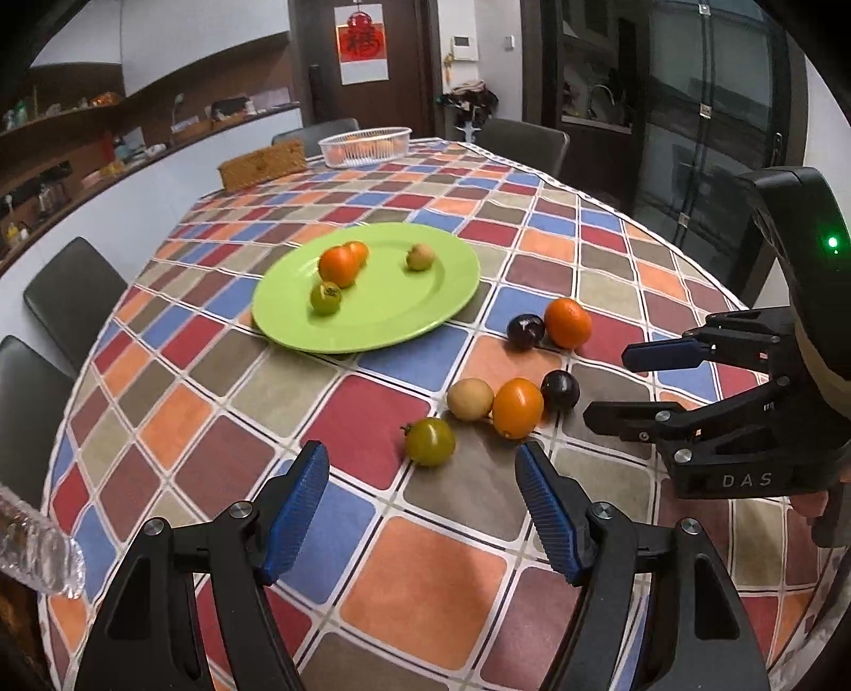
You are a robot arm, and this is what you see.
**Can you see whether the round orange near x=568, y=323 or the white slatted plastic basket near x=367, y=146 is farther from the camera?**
That's the white slatted plastic basket.

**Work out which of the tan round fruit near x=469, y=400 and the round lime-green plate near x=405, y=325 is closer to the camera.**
Closer: the tan round fruit

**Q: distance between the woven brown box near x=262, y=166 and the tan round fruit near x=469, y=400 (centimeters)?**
I'd say 91.0 cm.

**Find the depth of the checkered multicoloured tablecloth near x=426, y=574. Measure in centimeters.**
Depth: 14.1 cm.

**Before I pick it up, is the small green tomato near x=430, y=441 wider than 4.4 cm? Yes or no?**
No.

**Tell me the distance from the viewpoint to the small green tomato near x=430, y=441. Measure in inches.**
Close to 6.8 in.

